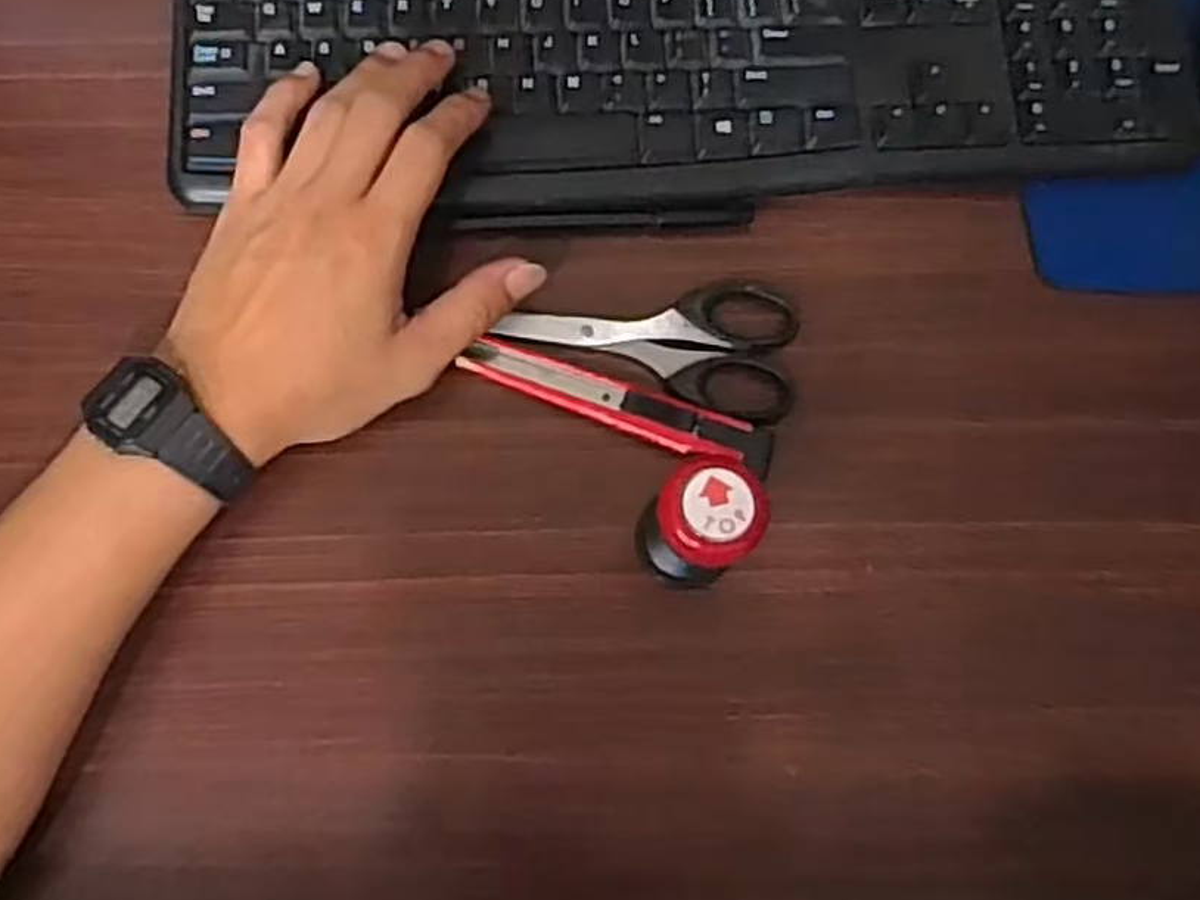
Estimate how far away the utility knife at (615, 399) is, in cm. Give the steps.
Opposite edges: (463, 353), (770, 460)
True size across the view ≈ 12.9 cm
Apparent size = sqrt((770 - 463)^2 + (460 - 353)^2) = 325 px
Focal length ≈ 1040 px
Distance = focal length * true size / apparent size = 1040 * 12.9 / 325 = 41.3 cm
